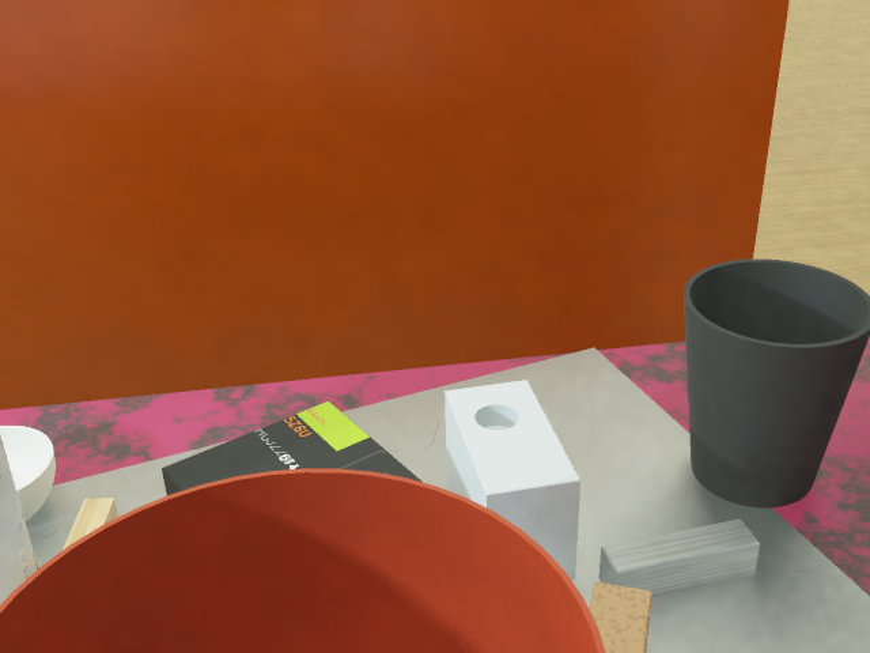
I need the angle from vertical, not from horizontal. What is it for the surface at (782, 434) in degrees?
8°
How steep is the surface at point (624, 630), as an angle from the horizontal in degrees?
0°
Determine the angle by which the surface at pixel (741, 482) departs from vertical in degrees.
7°
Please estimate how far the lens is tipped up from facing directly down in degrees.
60°
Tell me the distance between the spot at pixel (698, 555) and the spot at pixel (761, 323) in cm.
14.3 cm
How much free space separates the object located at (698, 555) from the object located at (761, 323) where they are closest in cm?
3.2 cm
